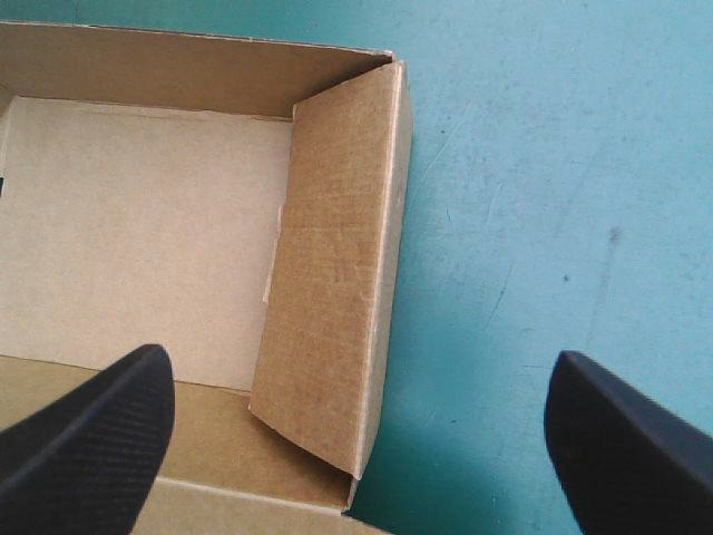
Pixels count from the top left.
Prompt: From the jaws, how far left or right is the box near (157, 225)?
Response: left: 132 mm

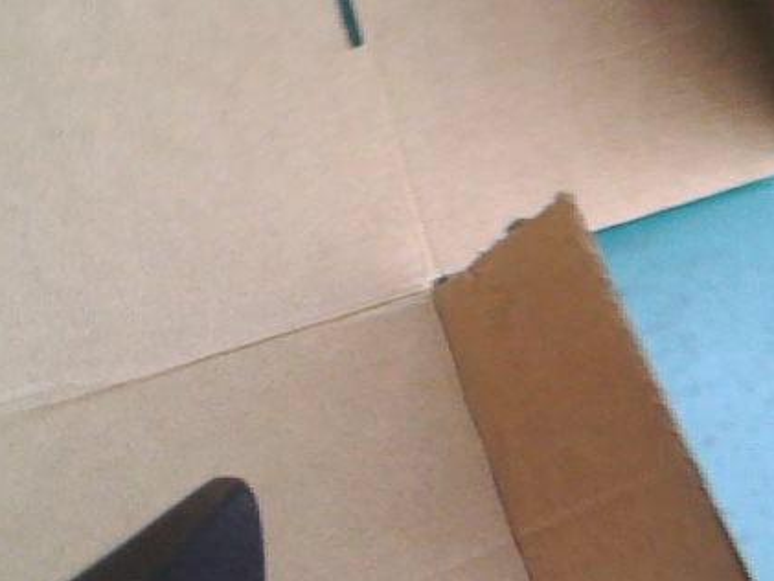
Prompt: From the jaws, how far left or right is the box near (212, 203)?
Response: left: 76 mm

